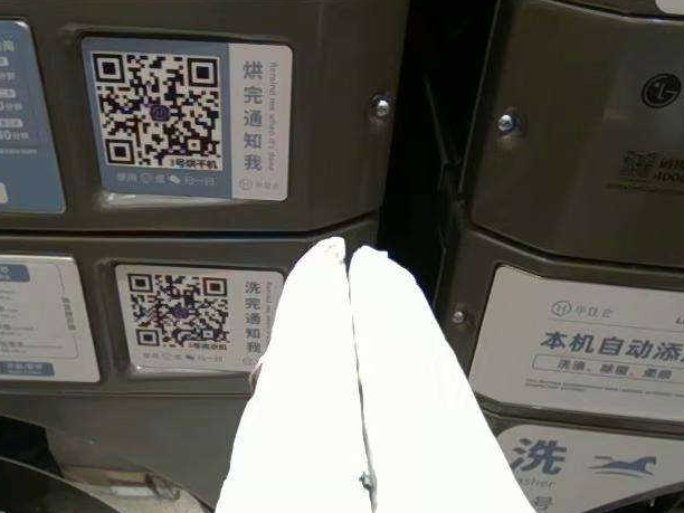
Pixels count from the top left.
- How wide does the hand have to open to take the QR sticker at pixel <158, 88>? I need it in cm.
- About 6.2 centimetres.
- Tell me the distance from the viewpoint to the QR sticker at pixel <158, 88>. I need it in cm.
- About 35.4 centimetres.
